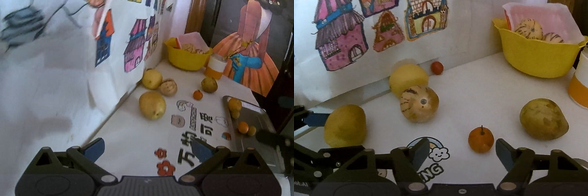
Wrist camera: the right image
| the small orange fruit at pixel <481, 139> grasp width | 3 centimeters |
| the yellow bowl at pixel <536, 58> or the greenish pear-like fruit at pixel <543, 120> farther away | the yellow bowl |
